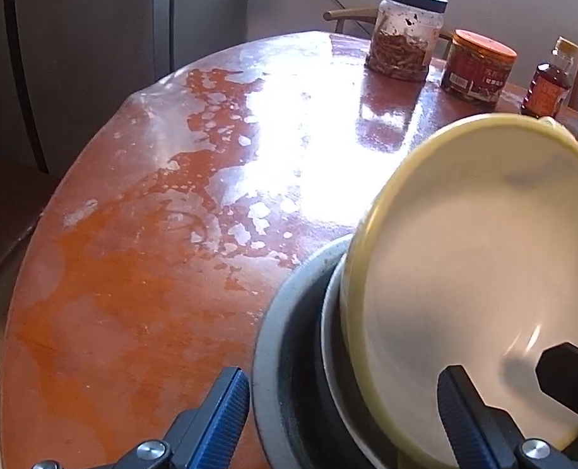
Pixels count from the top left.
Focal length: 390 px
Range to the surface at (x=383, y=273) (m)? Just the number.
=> 0.118
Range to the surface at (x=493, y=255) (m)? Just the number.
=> 0.128
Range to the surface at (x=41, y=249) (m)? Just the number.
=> 0.242
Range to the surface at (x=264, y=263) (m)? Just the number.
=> 0.250
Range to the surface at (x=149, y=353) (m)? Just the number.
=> 0.196
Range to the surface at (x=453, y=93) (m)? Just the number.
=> 0.515
